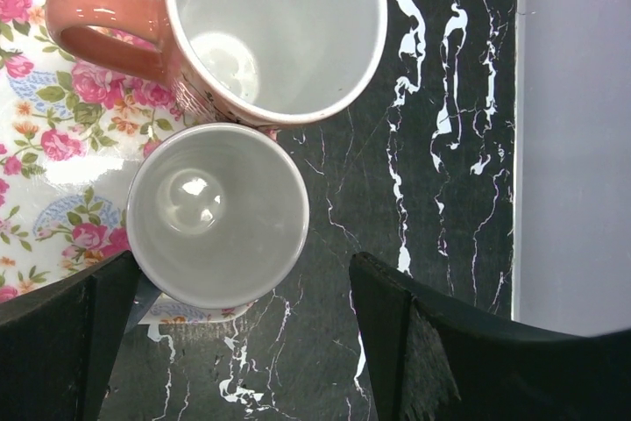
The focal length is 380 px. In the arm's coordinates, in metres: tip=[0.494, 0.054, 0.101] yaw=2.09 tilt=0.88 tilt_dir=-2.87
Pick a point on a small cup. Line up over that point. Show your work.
Small cup: pixel (218, 208)
Where the gripper would land: (229, 252)
Error right in the image ≈ 0.001 m
Error up in the image ≈ 0.019 m
Image right, in the arm's axes = (cos(yaw), sin(yaw)) = (cos(2.09), sin(2.09)) = (-0.496, 0.868)
Image up, in the arm's axes = (-sin(yaw), cos(yaw)) = (-0.868, -0.496)
Move = error right * image right + error up * image up = 0.001 * (-0.496, 0.868) + 0.019 * (-0.868, -0.496) = (-0.017, -0.009) m
New position = tip + move = (0.494, 0.054) + (-0.017, -0.009) = (0.477, 0.045) m
Length of the move = sqrt((-0.017)^2 + (-0.009)^2) = 0.019 m
Already lined up (within 0.02 m)? 0.019 < 0.02, so yes
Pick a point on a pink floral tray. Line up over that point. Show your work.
Pink floral tray: pixel (27, 129)
Where the gripper would land: (229, 252)
Error right in the image ≈ -0.093 m
Error up in the image ≈ 0.060 m
Image right, in the arm's axes = (cos(yaw), sin(yaw)) = (cos(2.09), sin(2.09)) = (-0.496, 0.868)
Image up, in the arm's axes = (-sin(yaw), cos(yaw)) = (-0.868, -0.496)
Move = error right * image right + error up * image up = -0.093 * (-0.496, 0.868) + 0.060 * (-0.868, -0.496) = (-0.006, -0.110) m
New position = tip + move = (0.494, 0.054) + (-0.006, -0.110) = (0.488, -0.056) m
Length of the move = sqrt((-0.006)^2 + (-0.110)^2) = 0.110 m
Already lined up (within 0.02 m)? 0.110 >= 0.02, so no
